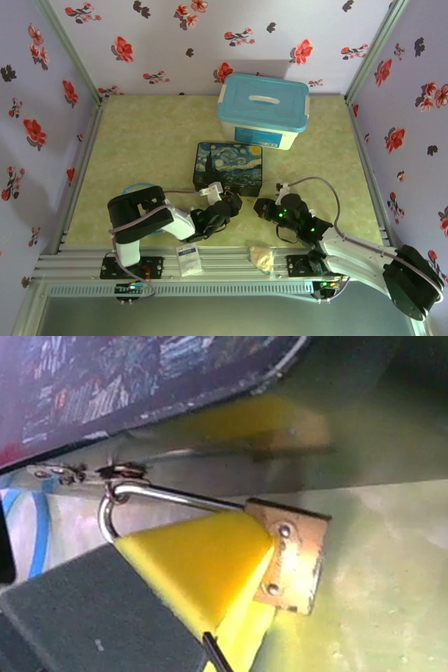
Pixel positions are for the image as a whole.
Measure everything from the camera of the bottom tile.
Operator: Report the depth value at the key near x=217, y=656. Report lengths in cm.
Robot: Somewhere near 13.3 centimeters.
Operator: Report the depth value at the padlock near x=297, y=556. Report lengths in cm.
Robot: Somewhere near 17.7 centimeters.
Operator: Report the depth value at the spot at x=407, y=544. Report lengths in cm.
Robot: Somewhere near 15.3 centimeters.
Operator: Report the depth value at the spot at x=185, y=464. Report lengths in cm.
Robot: Somewhere near 14.6 centimeters.
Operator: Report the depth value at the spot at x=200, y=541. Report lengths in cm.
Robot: Somewhere near 15.5 centimeters.
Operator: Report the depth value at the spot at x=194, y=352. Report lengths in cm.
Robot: Somewhere near 8.9 centimeters.
